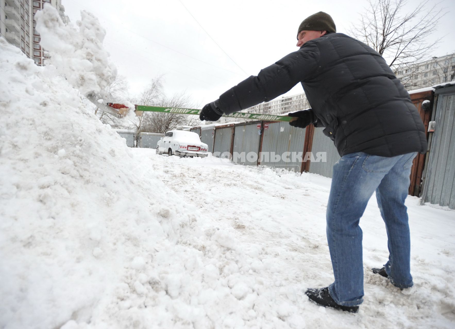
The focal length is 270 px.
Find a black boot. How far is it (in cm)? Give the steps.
Location: (327, 300)
Edges: (306, 291), (356, 312)
Apparent span = √((356 − 306)² + (312 − 291)²) = 54 px
True span ≈ 26.3 cm
Depth = focal length × true span / apparent span = 270 × 26.3 / 54 = 131.5 cm
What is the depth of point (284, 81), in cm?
121.3
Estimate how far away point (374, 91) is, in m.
1.165
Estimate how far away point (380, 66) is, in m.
1.233
